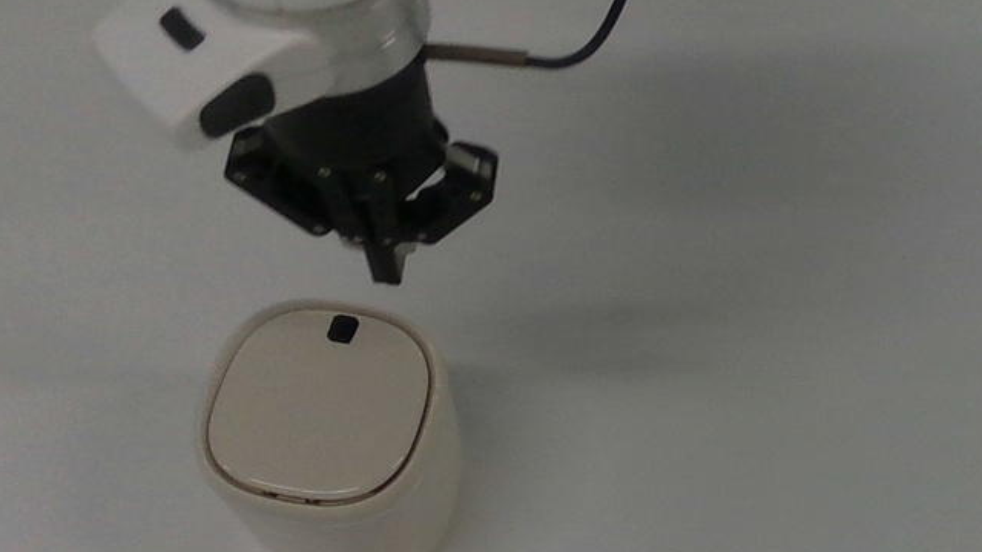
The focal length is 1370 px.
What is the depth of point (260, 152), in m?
0.64
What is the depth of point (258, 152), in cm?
64.3
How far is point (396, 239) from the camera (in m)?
0.68
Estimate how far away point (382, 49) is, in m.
0.54
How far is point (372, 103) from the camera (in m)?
0.57
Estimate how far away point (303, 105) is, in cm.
56.2
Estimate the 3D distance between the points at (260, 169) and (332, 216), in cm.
4.0
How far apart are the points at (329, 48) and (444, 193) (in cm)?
13.4
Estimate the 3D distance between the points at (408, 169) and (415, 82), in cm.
5.7
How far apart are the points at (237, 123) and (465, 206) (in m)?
0.14
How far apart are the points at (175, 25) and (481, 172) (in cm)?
16.5
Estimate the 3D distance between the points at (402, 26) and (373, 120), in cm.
5.0
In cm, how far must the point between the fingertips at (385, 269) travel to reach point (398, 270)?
1.5
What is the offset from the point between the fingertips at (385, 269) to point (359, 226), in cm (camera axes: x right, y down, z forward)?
-0.2, -1.6, -5.3
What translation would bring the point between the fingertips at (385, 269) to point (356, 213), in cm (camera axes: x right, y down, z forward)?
-0.2, -2.1, -5.7
